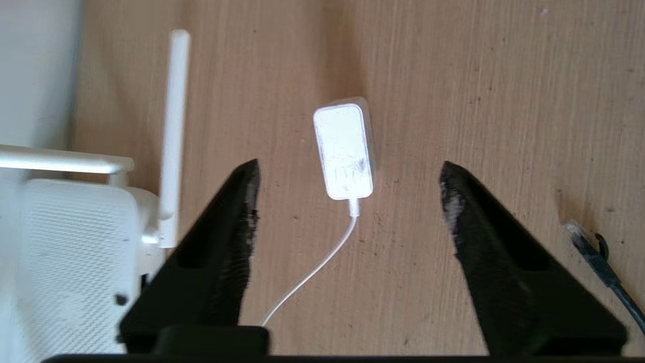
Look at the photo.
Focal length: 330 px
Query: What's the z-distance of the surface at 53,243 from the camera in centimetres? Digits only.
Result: 29.0
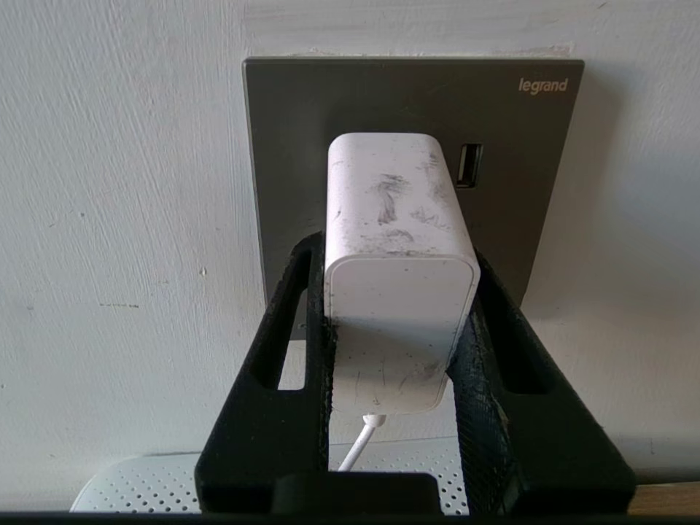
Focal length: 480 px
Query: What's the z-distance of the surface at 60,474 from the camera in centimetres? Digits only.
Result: 20.1
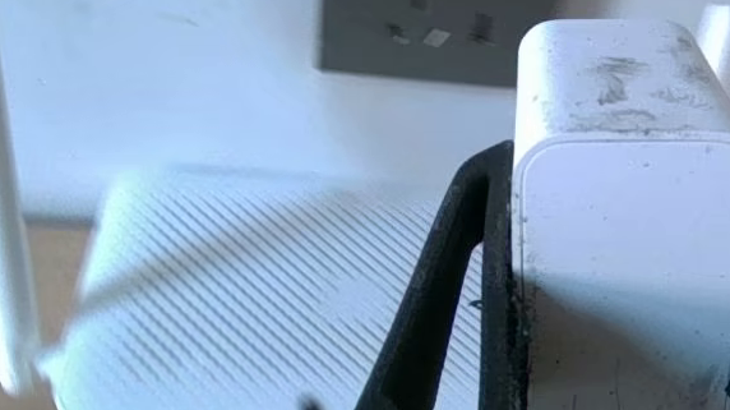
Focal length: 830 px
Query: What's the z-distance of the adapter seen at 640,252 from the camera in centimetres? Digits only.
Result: 9.4
